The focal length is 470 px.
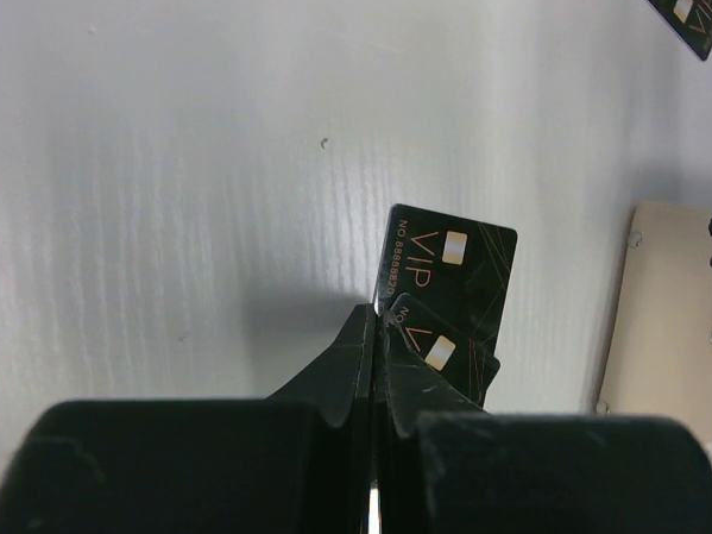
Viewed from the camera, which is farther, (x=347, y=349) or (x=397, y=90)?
(x=397, y=90)

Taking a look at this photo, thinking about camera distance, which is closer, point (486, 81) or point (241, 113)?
point (241, 113)

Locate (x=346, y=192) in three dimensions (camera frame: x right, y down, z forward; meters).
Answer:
(-0.003, -0.023, 0.144)

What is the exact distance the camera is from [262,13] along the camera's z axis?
0.417 ft

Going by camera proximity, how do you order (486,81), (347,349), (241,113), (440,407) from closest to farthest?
(440,407), (347,349), (241,113), (486,81)

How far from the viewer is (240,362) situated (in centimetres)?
13.9

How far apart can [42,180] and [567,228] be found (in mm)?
173

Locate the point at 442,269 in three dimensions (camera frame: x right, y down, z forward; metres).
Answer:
(0.030, 0.001, 0.158)

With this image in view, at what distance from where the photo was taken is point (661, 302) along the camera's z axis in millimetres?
186

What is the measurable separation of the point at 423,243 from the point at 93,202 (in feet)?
0.32

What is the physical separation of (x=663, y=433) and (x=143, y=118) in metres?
0.13

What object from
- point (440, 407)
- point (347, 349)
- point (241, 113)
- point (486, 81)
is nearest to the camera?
point (440, 407)

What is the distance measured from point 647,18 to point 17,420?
0.25 m

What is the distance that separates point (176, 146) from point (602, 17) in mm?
162

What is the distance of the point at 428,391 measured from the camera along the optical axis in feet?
0.27

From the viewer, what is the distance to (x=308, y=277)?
5.63 inches

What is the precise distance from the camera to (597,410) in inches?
7.67

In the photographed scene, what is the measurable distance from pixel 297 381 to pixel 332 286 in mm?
60

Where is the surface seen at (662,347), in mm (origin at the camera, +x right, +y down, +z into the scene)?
(129, 34, 190)

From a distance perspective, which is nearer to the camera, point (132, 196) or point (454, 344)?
point (132, 196)

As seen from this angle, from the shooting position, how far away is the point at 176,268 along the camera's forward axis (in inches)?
5.06

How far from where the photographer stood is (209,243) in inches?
5.16

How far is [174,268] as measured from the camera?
0.421ft
